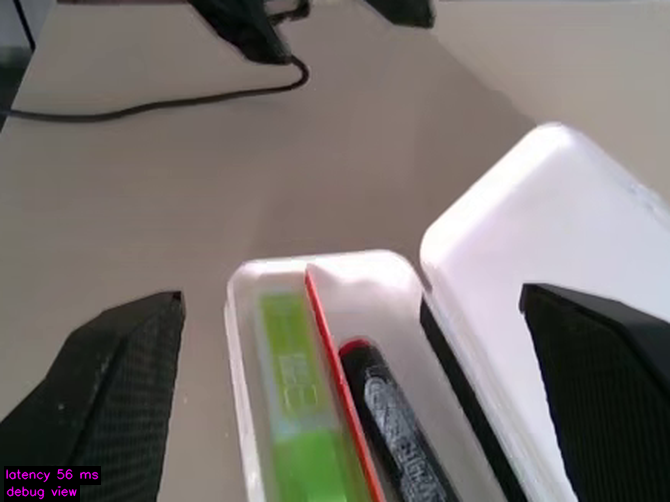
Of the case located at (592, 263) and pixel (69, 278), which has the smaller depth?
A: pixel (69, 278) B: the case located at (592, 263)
B
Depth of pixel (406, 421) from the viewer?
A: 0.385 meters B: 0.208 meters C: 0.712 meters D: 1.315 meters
B
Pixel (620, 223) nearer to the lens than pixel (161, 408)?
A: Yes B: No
B
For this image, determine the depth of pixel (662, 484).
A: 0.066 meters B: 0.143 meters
A
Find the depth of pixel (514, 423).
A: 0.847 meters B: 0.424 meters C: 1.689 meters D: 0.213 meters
D
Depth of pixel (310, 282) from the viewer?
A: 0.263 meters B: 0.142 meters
A
